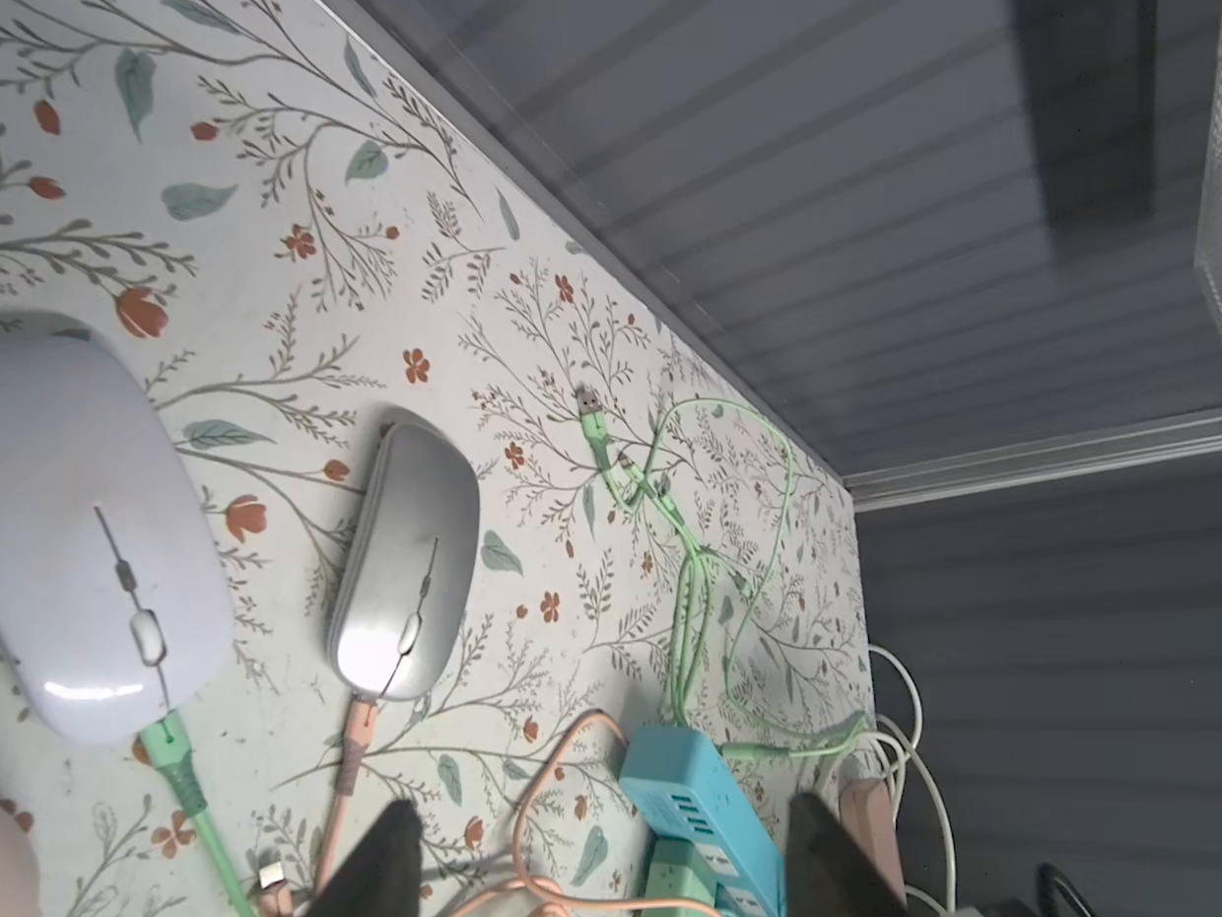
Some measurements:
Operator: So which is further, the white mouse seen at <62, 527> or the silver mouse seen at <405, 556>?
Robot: The silver mouse
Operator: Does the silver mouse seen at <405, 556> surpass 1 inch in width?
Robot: Yes
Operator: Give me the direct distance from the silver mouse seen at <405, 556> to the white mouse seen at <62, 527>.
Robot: Roughly 4.5 inches
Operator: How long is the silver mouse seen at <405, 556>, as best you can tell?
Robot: Roughly 4.3 inches
